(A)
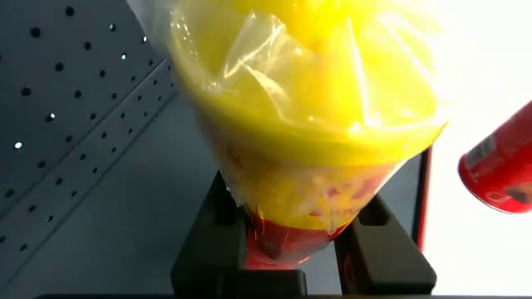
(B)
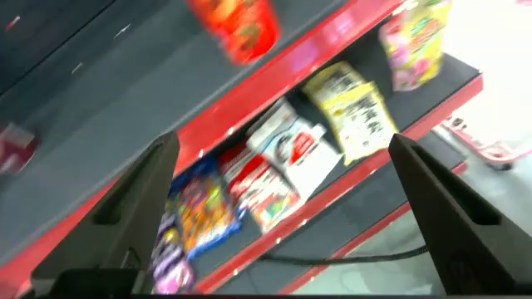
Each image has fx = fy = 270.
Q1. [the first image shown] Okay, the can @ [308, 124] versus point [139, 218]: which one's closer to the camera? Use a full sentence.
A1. Of the can @ [308, 124] and point [139, 218], the one in front from the camera's view is the can @ [308, 124].

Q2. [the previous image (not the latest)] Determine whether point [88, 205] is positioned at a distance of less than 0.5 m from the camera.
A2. Yes.

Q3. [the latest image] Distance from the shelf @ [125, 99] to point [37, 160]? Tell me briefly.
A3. Straight-line distance, point [37, 160] to the shelf @ [125, 99]: 0.182 m.

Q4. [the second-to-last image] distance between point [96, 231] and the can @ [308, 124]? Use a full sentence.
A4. The 3D distance between point [96, 231] and the can @ [308, 124] comes to 0.253 m.

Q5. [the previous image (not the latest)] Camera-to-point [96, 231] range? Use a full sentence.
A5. Point [96, 231] sits 0.235 m from the camera.

